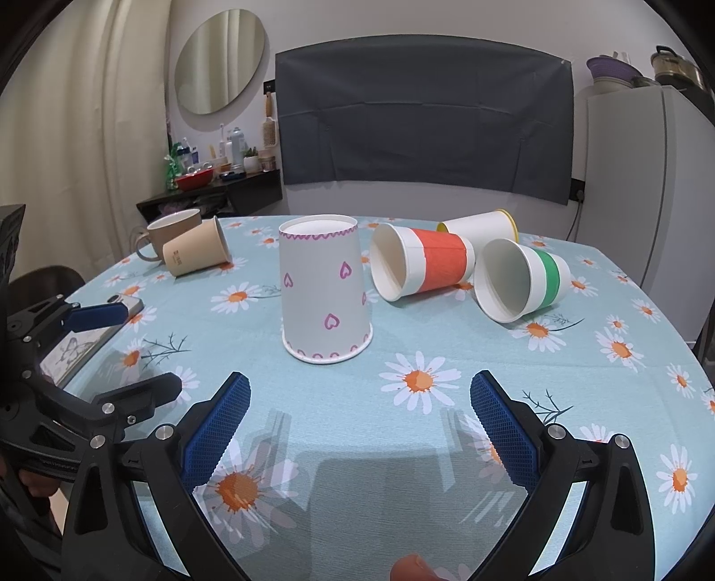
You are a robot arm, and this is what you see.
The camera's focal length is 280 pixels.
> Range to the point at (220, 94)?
The distance between the camera and the point at (220, 94) comes out to 881 mm.
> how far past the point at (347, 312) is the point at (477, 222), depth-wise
The extra depth of the point at (477, 222) over the point at (347, 312) is 115 mm.
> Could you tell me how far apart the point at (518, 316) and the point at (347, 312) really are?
The vector from the point at (518, 316) to the point at (347, 312) has a length of 141 mm.
